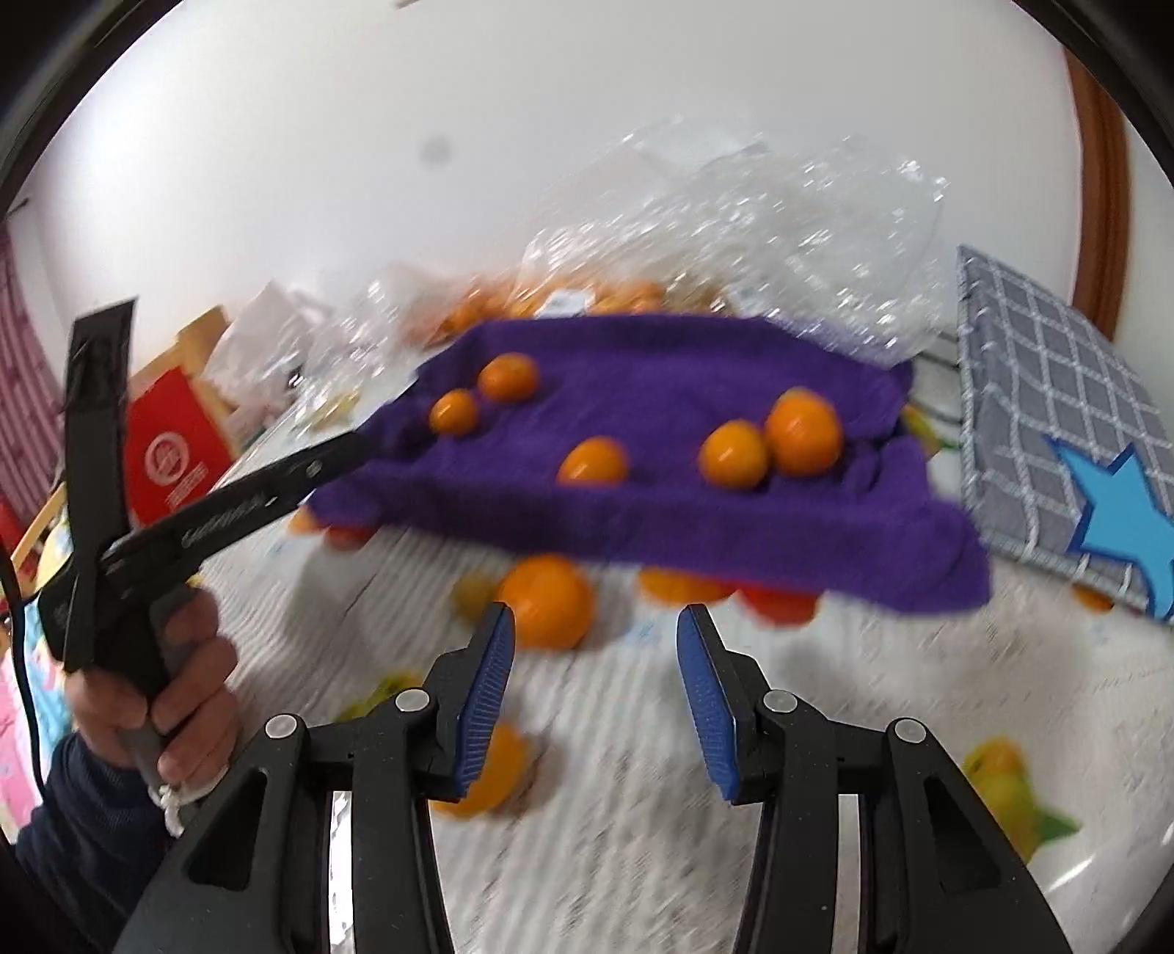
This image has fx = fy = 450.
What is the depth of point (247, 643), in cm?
19.6
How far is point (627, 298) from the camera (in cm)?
39.3
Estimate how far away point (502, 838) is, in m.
0.123
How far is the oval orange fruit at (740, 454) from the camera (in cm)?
22.5
